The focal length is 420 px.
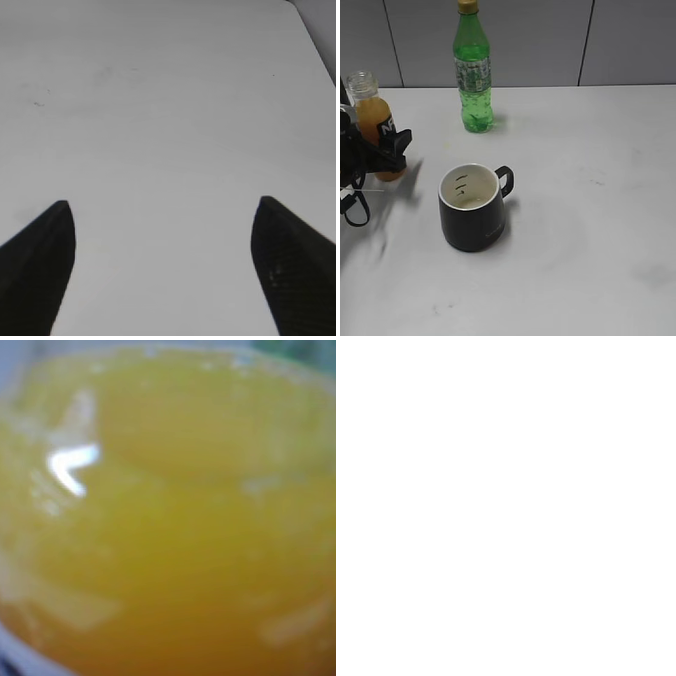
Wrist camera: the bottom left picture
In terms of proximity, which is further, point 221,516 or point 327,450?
point 327,450

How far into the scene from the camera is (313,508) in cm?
29.2

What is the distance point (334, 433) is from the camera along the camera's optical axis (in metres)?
0.383

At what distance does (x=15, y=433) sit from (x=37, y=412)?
0.080 ft

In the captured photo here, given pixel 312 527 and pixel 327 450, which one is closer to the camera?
pixel 312 527

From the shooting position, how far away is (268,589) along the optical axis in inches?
9.30

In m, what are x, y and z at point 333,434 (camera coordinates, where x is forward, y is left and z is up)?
(0.382, -0.146, 0.066)

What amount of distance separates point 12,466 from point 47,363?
0.293ft

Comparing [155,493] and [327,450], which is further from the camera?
[327,450]

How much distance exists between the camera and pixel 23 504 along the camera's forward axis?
0.888 ft

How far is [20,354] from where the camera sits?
11.80 inches

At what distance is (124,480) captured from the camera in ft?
0.996

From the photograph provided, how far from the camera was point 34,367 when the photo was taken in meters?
0.321

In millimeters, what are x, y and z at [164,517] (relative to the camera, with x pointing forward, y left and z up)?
(273, 3, -6)

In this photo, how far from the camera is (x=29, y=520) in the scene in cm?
26.1

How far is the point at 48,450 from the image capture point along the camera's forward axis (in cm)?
32.0

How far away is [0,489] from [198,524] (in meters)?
0.137

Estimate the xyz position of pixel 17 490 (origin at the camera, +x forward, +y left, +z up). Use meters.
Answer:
(0.281, 0.103, 0.012)

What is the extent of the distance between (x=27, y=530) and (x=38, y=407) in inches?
4.98

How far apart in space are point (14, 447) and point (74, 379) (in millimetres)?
77

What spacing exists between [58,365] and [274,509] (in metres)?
0.202
